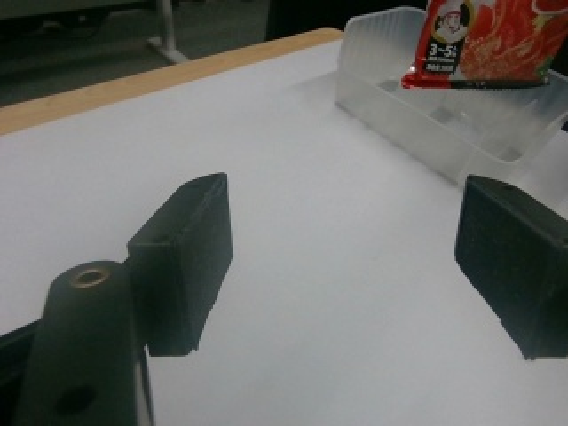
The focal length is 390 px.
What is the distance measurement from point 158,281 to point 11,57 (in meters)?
2.086

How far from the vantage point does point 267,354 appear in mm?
242

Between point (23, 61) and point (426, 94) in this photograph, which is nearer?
point (426, 94)

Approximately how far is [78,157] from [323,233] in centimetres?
22.2

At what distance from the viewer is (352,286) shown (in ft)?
0.929

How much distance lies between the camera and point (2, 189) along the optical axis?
31.7cm

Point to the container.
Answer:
(476, 134)

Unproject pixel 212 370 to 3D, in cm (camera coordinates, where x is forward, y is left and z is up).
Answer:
(23.3, 4.2, -9.3)

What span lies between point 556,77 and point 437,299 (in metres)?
0.277

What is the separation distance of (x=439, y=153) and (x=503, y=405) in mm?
232

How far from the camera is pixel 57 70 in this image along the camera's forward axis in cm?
169.7

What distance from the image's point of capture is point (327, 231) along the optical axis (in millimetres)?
319

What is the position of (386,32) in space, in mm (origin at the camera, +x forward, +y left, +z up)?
(466, -127, 223)

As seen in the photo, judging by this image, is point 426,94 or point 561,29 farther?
point 426,94

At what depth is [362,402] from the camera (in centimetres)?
22.6

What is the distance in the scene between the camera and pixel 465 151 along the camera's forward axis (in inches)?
13.72

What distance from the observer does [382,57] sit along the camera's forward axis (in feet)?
1.586

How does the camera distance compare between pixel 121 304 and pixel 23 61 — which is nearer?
pixel 121 304
